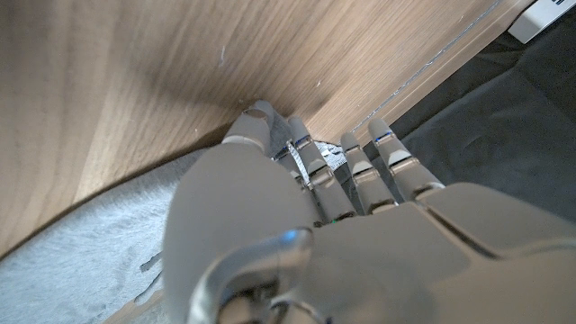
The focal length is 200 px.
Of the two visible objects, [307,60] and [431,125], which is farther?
[431,125]

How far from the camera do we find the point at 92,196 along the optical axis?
124mm

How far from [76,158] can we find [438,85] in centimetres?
65.8

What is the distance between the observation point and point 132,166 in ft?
0.405

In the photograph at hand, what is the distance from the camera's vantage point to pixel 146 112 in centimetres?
9.9

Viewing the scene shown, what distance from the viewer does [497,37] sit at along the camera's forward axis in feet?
1.463

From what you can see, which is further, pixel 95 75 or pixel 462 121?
pixel 462 121

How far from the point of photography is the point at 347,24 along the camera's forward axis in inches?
5.22

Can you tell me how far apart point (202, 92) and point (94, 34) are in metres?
0.046

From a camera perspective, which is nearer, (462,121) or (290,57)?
(290,57)

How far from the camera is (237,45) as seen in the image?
99 mm

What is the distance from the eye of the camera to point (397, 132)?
1.851ft

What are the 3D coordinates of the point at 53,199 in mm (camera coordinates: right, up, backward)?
(-129, -14, -109)

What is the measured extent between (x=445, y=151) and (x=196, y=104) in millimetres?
599

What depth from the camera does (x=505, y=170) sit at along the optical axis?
45.1cm

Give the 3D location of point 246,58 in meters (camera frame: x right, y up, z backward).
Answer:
(-0.023, 0.056, -0.108)

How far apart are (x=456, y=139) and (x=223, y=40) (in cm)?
60.1

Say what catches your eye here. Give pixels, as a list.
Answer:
- grey cloth [81,261]
